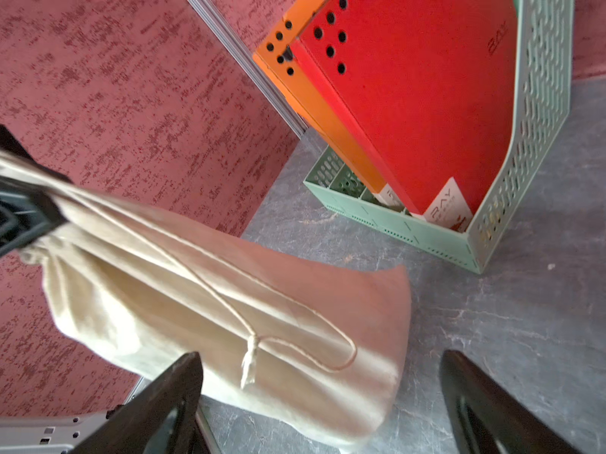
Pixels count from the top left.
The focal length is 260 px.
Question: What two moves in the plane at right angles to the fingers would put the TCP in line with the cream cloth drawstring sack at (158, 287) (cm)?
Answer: left by 7.6 centimetres and up by 0.7 centimetres

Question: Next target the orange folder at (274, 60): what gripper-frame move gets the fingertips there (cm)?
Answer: left by 5.0 centimetres, up by 11.1 centimetres and forward by 26.5 centimetres

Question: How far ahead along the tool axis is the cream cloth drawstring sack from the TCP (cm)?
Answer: 3.3 centimetres

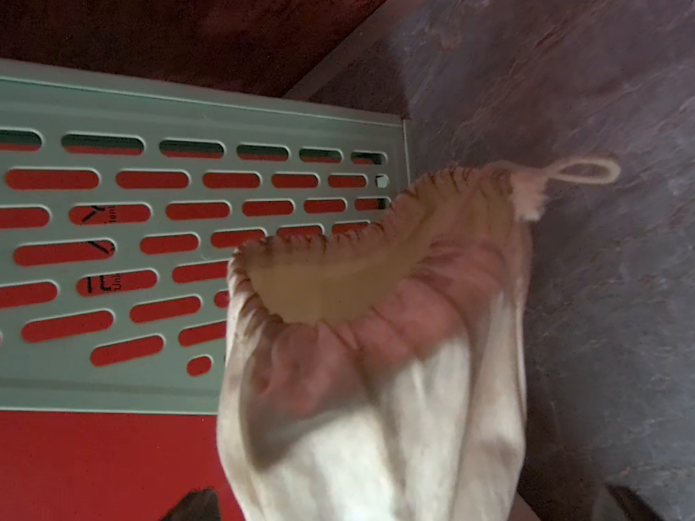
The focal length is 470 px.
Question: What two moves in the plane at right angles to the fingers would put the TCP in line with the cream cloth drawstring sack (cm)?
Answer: left by 0.6 centimetres and up by 2.4 centimetres

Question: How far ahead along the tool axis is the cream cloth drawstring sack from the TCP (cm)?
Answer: 1.1 centimetres

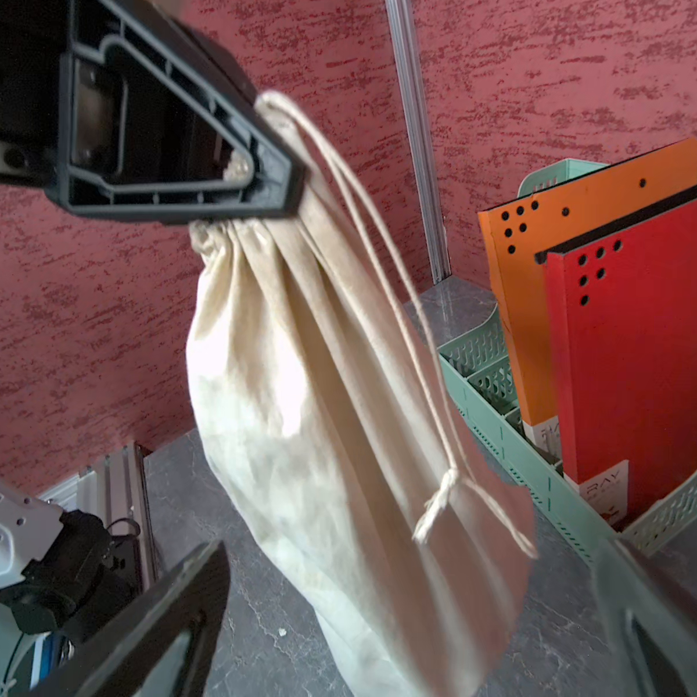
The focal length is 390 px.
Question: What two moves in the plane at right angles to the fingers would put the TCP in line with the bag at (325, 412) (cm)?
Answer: left by 2.7 centimetres and up by 1.2 centimetres

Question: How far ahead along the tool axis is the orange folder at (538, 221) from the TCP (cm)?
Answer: 31.4 centimetres

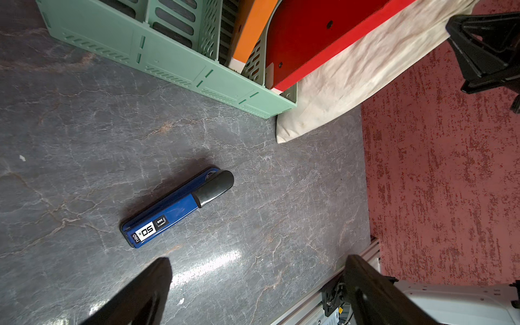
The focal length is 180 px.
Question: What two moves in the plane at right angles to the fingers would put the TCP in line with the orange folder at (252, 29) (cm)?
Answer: left by 0.7 centimetres and up by 11.8 centimetres

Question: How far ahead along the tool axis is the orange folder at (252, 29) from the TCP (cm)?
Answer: 17.8 centimetres

